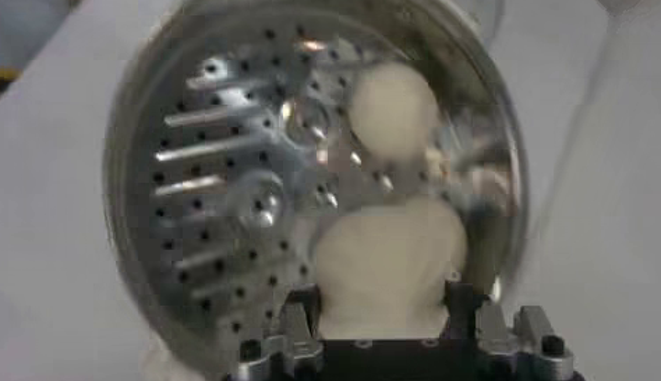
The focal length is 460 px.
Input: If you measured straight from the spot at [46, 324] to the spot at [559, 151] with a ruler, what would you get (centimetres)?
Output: 66.2
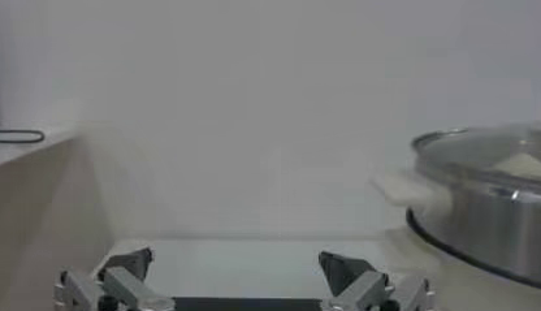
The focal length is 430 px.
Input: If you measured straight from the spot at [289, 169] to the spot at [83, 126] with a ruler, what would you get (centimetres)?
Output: 36.4
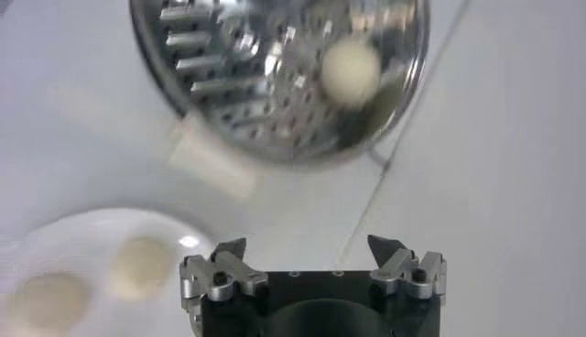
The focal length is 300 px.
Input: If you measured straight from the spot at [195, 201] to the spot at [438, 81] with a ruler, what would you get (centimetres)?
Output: 52.7
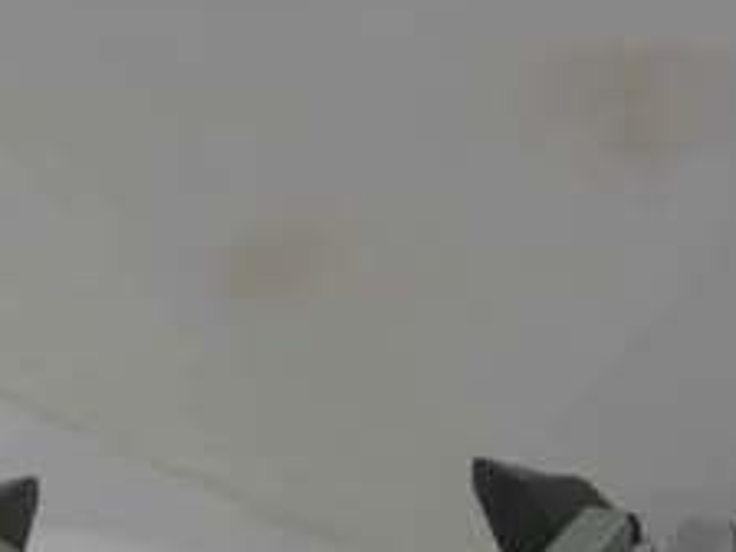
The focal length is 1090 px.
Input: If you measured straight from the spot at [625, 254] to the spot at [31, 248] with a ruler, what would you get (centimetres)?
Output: 35.2
